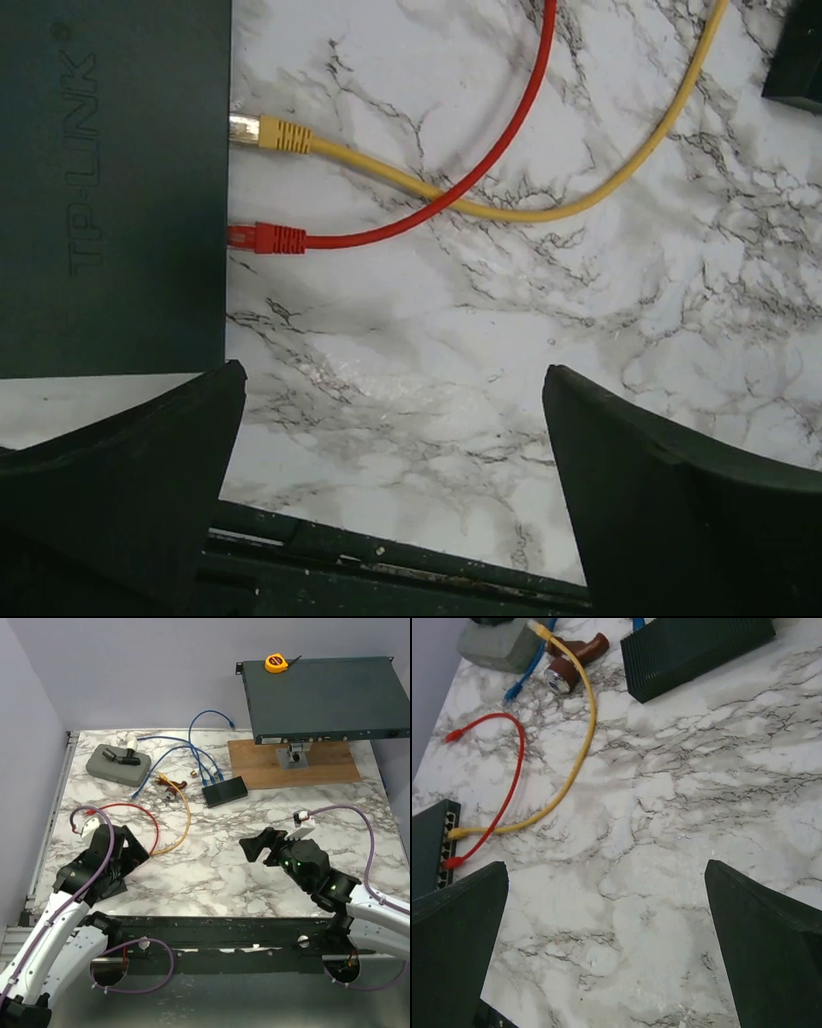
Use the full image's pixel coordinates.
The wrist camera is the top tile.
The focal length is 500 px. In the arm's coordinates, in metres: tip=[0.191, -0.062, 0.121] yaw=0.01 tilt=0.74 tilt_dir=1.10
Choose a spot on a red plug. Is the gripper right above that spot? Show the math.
Red plug: at (267, 238)
Going straight down, the gripper lands at: (316, 305)
Offset right in the picture ~ -0.023 m
Offset up in the picture ~ 0.035 m
Picture right, in the arm's axes = (cos(yaw), sin(yaw)) = (cos(0.01), sin(0.01)) = (1.000, 0.010)
Picture up, in the arm's axes = (-sin(yaw), cos(yaw)) = (-0.010, 1.000)
Move = offset right * picture right + offset up * picture up = -0.023 * (1.000, 0.010) + 0.035 * (-0.010, 1.000) = (-0.023, 0.035) m
New position = tip + move = (0.191, -0.062) + (-0.023, 0.035) = (0.168, -0.027) m
Length of the move = sqrt((-0.023)**2 + 0.035**2) = 0.042 m
Lined up (within 0.02 m)? 0.042 >= 0.02, so no
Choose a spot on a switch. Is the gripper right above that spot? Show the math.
Switch: at (114, 192)
Going straight down, the gripper lands at: (316, 305)
Offset right in the picture ~ -0.076 m
Offset up in the picture ~ 0.054 m
Picture right, in the arm's axes = (cos(yaw), sin(yaw)) = (cos(0.01), sin(0.01)) = (1.000, 0.010)
Picture up, in the arm's axes = (-sin(yaw), cos(yaw)) = (-0.010, 1.000)
Move = offset right * picture right + offset up * picture up = -0.076 * (1.000, 0.010) + 0.054 * (-0.010, 1.000) = (-0.077, 0.053) m
New position = tip + move = (0.191, -0.062) + (-0.077, 0.053) = (0.114, -0.009) m
Length of the move = sqrt((-0.077)**2 + 0.053**2) = 0.093 m
Lined up (within 0.02 m)? 0.093 >= 0.02, so no
